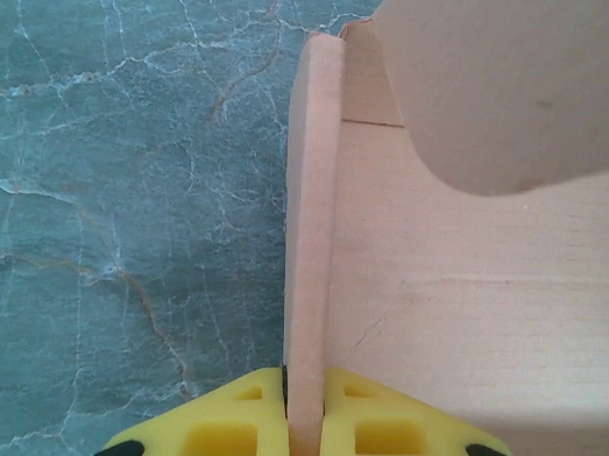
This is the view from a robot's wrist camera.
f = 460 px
Is it the case that pixel (210,435) is closer to the camera than pixel (458,297)? Answer yes or no.

yes

Find the distance between pixel (235,99) and the camera. Roughly is fine. Tell me briefly.

About 13 cm from the camera.

Camera-to-pixel (30,52) range? Roughly is fine. Tell me briefly.

Estimated at 12 cm.

Give the depth of pixel (276,216) relative to the camera. Roughly is fine. Tell me briefly.

About 13 cm from the camera.

Tell me if pixel (112,205) is nearer to the camera than 20 cm. Answer yes or no.

yes

Quick one: depth of pixel (408,305)? Roughly is fine. Answer in a sentence.

I'd estimate 12 cm.

